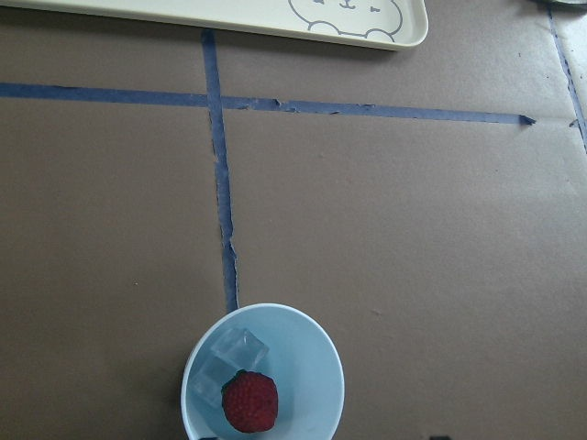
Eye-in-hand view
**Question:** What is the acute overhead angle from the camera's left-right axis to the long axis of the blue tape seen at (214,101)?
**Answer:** 82°

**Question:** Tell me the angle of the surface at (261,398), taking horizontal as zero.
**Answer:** 16°

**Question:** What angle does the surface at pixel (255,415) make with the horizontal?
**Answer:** 9°

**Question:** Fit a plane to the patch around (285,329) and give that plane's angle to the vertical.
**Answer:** 12°

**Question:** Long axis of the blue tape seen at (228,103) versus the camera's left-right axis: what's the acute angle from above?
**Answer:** 8°

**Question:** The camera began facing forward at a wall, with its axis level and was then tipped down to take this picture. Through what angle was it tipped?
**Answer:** 65°

